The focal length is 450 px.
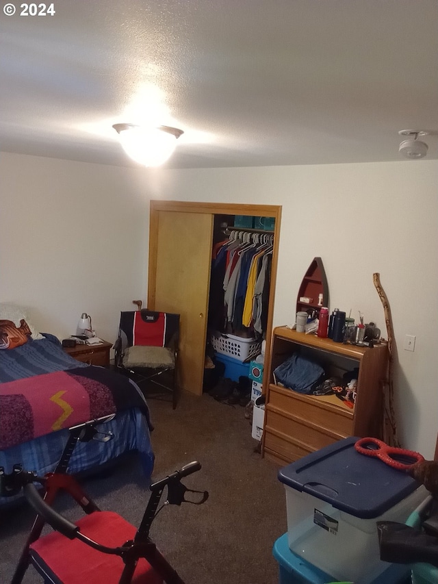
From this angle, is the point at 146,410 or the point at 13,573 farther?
the point at 146,410

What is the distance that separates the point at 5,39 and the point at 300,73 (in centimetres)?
82

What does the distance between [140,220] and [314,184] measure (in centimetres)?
219

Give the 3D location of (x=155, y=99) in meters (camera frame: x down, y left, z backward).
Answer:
(-0.74, 0.25, -1.76)

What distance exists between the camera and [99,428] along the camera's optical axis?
9.57 ft

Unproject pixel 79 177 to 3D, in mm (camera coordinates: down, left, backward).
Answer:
(-1129, 1375, -4492)

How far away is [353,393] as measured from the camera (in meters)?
3.16

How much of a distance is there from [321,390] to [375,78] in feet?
7.83

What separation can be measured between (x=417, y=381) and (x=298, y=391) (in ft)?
2.64

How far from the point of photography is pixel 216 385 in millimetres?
4734

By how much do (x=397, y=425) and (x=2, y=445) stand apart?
254 centimetres

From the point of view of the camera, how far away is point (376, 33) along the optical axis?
102cm

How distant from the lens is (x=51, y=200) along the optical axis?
4.35 meters

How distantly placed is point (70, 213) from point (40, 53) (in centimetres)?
330

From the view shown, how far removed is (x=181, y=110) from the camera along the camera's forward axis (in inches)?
74.9

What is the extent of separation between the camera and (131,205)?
16.1ft

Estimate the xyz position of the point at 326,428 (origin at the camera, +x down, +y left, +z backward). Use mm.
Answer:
(940, -735, -3123)

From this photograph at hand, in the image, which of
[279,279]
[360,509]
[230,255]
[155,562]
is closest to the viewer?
[360,509]

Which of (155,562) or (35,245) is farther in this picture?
(35,245)

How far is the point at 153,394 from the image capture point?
4.54 m

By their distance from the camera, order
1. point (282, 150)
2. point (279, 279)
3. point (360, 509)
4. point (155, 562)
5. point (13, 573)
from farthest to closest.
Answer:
point (279, 279)
point (282, 150)
point (13, 573)
point (155, 562)
point (360, 509)

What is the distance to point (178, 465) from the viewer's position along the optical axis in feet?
10.8

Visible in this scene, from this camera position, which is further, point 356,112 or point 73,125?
point 73,125
